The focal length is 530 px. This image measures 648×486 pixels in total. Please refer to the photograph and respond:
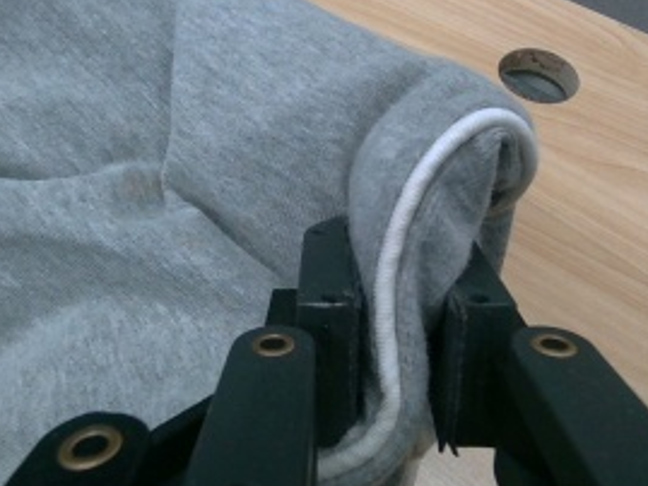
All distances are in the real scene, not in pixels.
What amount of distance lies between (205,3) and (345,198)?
74 millimetres

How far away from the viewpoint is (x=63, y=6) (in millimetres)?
143

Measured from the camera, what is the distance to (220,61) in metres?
0.13

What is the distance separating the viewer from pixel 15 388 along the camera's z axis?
0.12m

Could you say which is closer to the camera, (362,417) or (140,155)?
(362,417)

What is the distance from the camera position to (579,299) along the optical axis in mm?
240

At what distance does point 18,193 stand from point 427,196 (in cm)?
10.4

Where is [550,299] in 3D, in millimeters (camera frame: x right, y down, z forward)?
(105, 26, 240)

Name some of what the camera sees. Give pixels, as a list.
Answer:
- thin white cord (408, 210)

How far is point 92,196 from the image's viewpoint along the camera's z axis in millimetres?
134

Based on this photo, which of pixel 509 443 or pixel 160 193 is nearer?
pixel 509 443

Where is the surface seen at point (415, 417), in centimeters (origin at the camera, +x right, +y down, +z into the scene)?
(1.4, 2.6, 8.0)

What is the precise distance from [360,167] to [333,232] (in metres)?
0.01

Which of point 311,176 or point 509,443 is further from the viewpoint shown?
point 311,176

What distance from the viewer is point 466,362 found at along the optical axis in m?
0.08

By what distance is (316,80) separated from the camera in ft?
0.39

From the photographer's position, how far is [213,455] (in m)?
0.05
